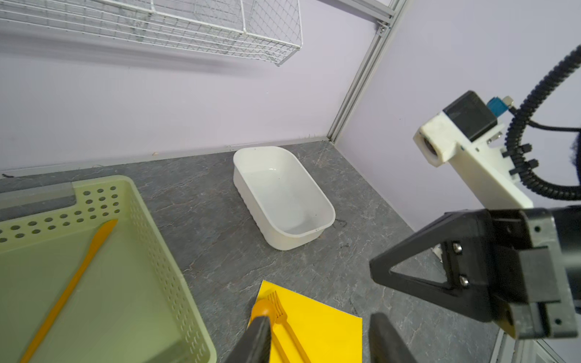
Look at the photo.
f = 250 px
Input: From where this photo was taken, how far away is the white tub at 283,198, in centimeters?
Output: 60.3
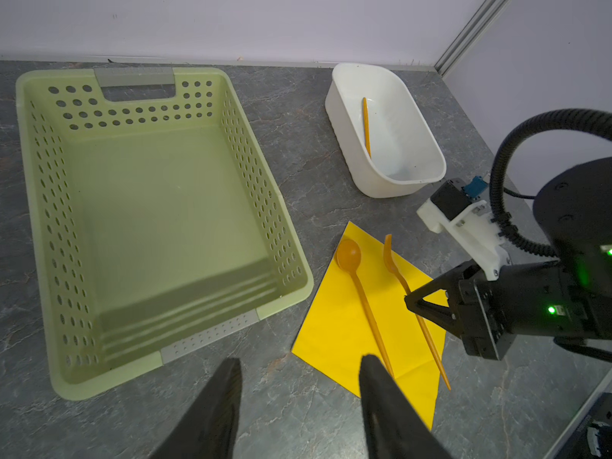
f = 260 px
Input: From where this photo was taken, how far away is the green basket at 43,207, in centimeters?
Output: 21.3
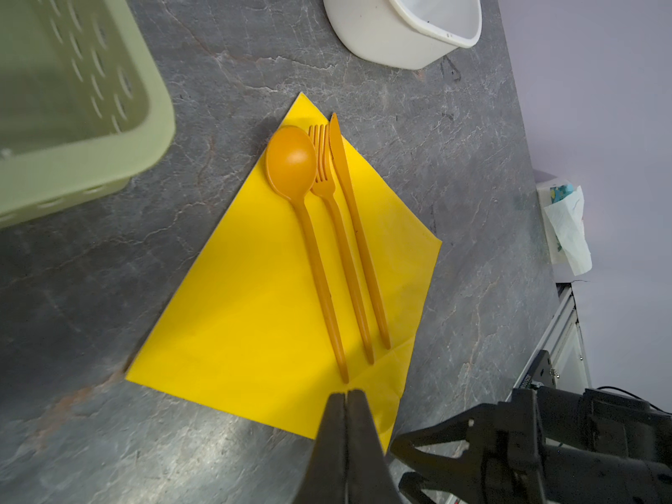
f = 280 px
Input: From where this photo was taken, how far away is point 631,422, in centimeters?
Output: 30.4
